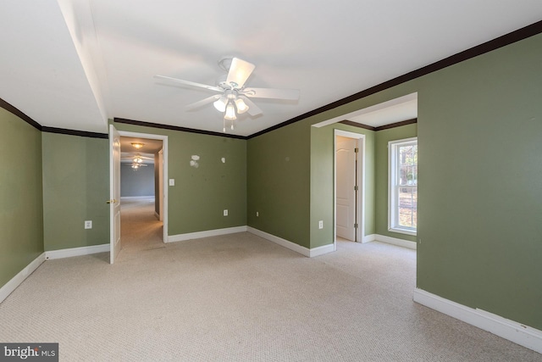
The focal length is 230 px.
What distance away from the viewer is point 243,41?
5.73 ft

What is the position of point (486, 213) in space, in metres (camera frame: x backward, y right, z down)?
(-1.81, 1.73, 0.26)

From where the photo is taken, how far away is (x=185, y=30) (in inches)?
64.1

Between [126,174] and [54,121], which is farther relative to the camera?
[126,174]

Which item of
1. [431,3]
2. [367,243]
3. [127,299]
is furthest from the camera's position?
[367,243]

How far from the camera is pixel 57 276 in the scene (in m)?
2.80

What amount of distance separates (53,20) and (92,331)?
2135mm

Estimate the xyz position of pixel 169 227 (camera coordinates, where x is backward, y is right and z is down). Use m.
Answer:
(-4.34, -1.94, 0.89)

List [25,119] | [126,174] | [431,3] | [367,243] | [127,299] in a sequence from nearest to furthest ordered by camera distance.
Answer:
[431,3] → [127,299] → [25,119] → [367,243] → [126,174]

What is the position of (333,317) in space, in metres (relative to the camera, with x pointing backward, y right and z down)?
(-2.01, 0.55, 1.21)

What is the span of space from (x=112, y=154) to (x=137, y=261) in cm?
157

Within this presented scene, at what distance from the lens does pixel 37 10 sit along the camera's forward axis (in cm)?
109

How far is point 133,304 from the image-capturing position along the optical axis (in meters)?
2.19

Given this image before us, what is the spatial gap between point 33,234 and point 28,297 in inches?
44.5

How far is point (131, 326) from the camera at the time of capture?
1.86m

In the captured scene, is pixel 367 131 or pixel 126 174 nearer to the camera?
pixel 367 131

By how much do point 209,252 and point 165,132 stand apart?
2373 millimetres

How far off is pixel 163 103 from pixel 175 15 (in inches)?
73.3

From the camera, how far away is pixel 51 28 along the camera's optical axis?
1218 millimetres

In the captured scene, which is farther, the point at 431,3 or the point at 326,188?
the point at 326,188

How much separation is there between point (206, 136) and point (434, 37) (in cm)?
401

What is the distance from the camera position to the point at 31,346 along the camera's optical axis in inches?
65.0

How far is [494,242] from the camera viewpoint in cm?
178
